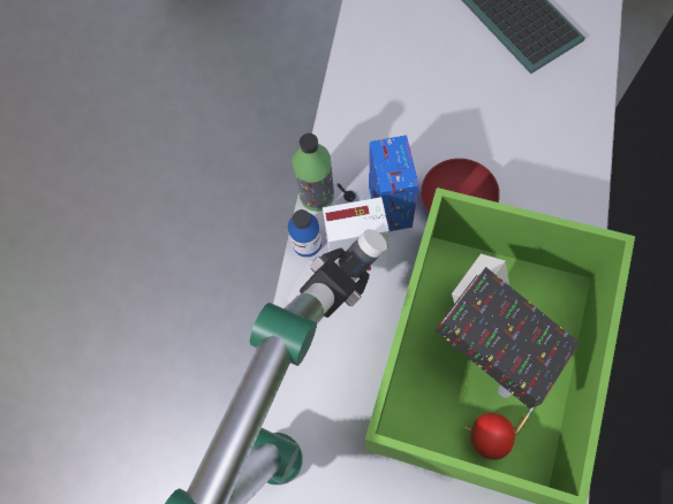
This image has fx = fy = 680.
The depth of the keyboard at (511,7) is 1.37 metres.
The depth of the point at (486,219) is 1.09 metres.
The depth of the bottle at (314,174) is 1.12 metres.
The depth of the box at (393,180) is 1.08 metres.
The depth of the point at (489,281) is 1.00 metres.
The depth of the point at (508,413) is 1.10 metres.
